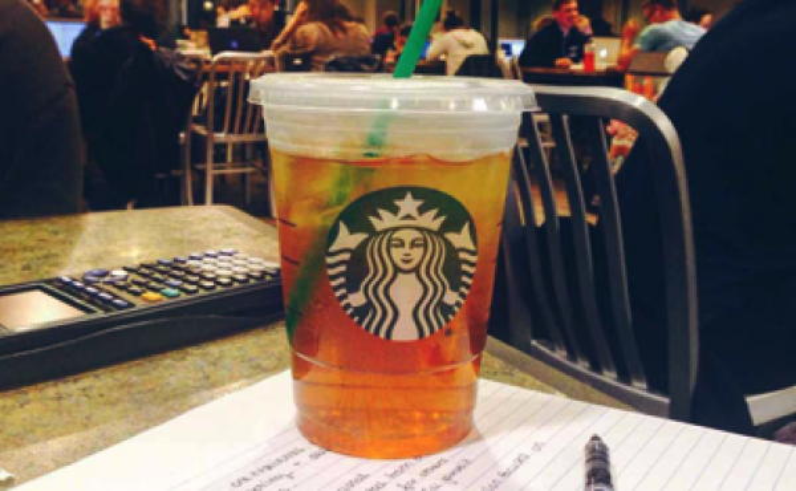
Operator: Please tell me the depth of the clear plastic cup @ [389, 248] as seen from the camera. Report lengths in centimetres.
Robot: Seen from the camera, the clear plastic cup @ [389, 248] lies at a depth of 41.9 centimeters.
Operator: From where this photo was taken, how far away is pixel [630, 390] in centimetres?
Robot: The image puts pixel [630, 390] at a depth of 70.8 centimeters.
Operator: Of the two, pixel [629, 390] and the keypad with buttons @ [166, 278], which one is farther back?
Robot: Out of pixel [629, 390] and the keypad with buttons @ [166, 278], the one further from the camera is pixel [629, 390].
